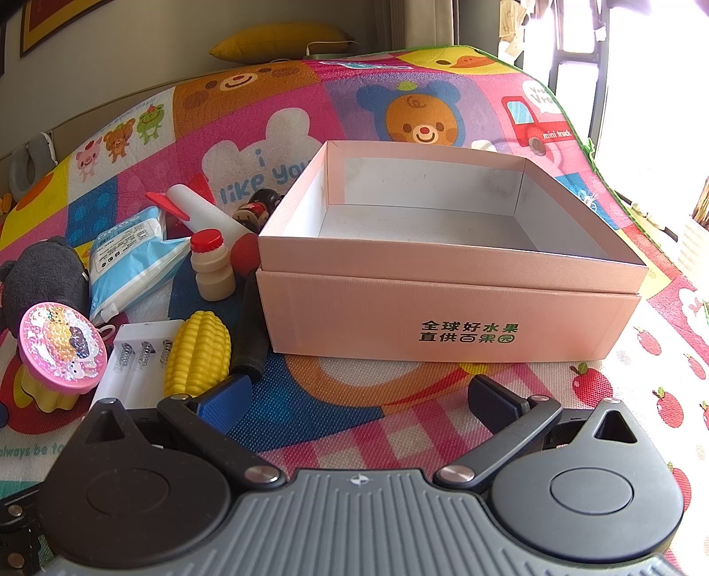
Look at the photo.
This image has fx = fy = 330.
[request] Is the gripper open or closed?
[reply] Open
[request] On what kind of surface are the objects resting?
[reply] A colourful, cartoon-patterned cloth or mat
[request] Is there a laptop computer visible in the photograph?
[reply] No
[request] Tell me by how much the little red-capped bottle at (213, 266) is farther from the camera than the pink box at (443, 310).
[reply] 5.1 centimeters.
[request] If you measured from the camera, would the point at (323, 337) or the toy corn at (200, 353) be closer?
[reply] The toy corn at (200, 353).
